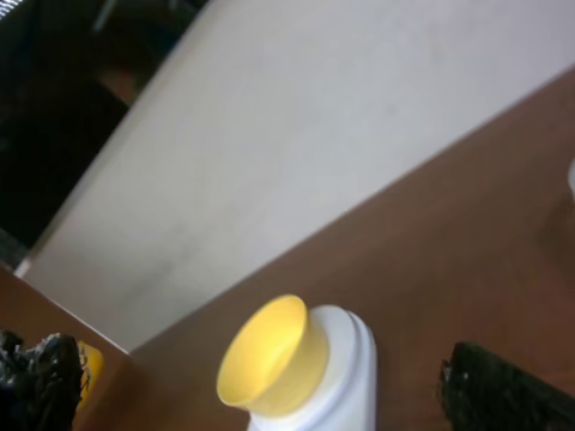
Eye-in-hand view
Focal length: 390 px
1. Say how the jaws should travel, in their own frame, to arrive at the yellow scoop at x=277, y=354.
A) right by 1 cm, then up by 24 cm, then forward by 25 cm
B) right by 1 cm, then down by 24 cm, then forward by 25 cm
B) right by 1 cm, then down by 24 cm, then forward by 25 cm
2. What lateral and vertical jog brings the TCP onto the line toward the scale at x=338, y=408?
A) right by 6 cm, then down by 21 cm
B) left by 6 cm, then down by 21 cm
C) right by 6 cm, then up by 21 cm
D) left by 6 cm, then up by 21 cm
A) right by 6 cm, then down by 21 cm
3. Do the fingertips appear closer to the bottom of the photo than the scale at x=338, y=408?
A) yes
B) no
B) no
